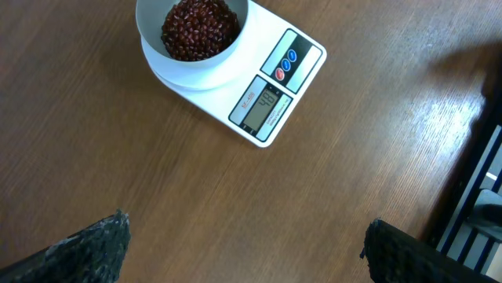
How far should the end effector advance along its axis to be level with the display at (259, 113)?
23.1 centimeters.
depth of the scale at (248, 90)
31.9 centimeters.
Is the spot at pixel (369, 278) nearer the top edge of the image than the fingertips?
No.
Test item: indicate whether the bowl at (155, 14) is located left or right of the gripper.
Left.
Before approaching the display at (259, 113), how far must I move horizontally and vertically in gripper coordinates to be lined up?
Right 1.0 centimeters / down 3.6 centimeters.
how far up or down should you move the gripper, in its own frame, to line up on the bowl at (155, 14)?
Up 7.6 centimeters.
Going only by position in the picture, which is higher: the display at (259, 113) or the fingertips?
The display at (259, 113).
